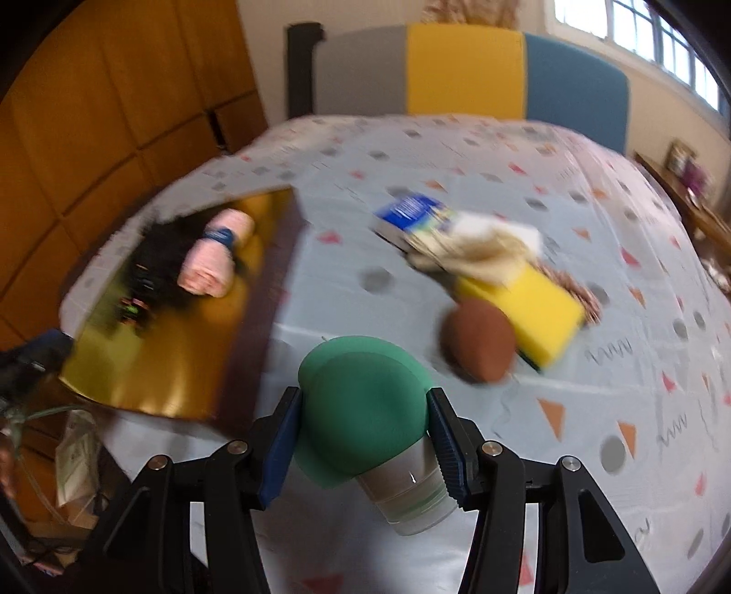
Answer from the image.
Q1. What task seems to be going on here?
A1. The gripper seems to be picking up or moving an object with a rounded green top, perhaps to sort it into the open box.

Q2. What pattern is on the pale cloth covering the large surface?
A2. Scattered triangles, dots and zigzag squiggles

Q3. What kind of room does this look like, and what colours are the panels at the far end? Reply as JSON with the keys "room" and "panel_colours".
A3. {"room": "bedroom", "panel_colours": ["grey", "yellow", "blue"]}

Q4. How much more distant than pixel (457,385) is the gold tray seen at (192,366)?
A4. 34 millimetres

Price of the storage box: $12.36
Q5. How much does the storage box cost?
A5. The storage box costs $12.36.

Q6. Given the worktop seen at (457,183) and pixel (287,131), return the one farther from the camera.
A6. pixel (287,131)

